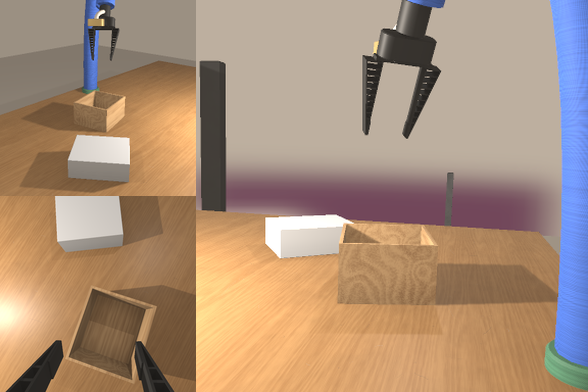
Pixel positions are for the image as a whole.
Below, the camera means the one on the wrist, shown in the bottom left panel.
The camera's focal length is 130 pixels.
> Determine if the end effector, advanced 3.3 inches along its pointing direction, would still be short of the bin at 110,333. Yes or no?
yes
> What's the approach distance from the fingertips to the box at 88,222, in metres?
0.285 metres
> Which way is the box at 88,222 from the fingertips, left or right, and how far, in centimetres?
4.6 centimetres to the left
